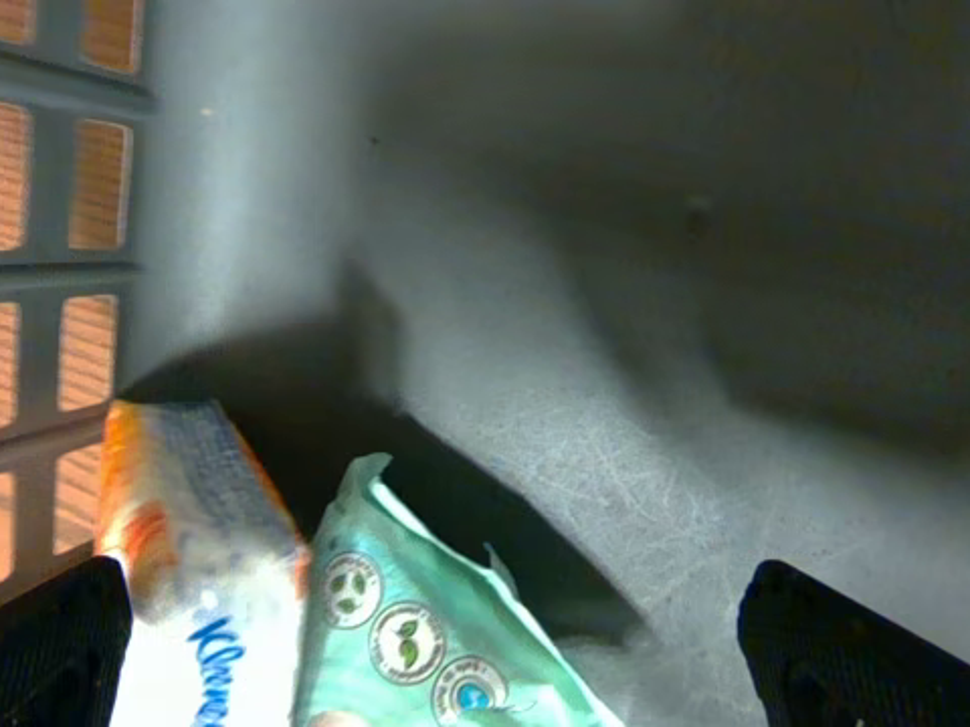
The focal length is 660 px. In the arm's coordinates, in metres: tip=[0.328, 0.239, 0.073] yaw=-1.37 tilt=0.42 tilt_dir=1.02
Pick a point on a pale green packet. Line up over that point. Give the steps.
Pale green packet: pixel (431, 653)
Spot straight below the gripper: (498, 481)
Error right in the picture ≈ -0.006 m
Error up in the picture ≈ -0.023 m
Picture right, in the arm's axes = (cos(yaw), sin(yaw)) = (cos(-1.37), sin(-1.37)) = (0.199, -0.980)
Picture up, in the arm's axes = (-sin(yaw), cos(yaw)) = (0.980, 0.199)
Move = error right × picture right + error up × picture up = -0.006 × (0.199, -0.980) + (-0.023) × (0.980, 0.199) = (-0.024, 0.001) m
New position = tip + move = (0.328, 0.239) + (-0.024, 0.001) = (0.304, 0.240) m
Length of the move = √((-0.024)² + 0.001²) = 0.024 m
Lined up before moving (within 0.02 m)? 0.024 ≥ 0.02, so no
